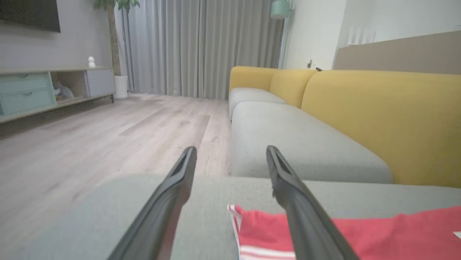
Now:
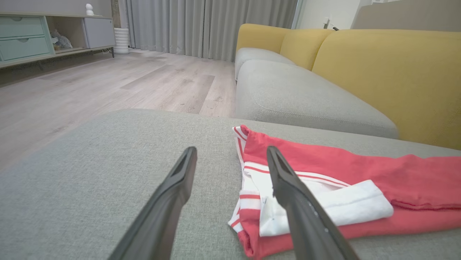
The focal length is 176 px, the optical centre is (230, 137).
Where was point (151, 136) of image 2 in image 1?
hidden
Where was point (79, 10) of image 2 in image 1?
[82, 61]
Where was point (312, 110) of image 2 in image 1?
[305, 157]
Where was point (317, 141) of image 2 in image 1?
hidden
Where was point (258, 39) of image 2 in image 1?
[249, 79]
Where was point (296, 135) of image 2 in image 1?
hidden
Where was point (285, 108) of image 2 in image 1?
hidden
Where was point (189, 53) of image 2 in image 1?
[186, 94]
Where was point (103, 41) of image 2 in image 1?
[104, 90]
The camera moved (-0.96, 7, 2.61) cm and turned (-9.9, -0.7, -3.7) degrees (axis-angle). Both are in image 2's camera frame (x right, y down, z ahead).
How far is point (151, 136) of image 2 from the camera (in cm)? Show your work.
Match in image 1: hidden, so can't triangulate
Depth ≈ 28.1 cm
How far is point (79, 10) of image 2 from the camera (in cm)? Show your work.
Match in image 1: (82, 61)
Lens distortion: too large to triangulate
Depth ≈ 205.5 cm
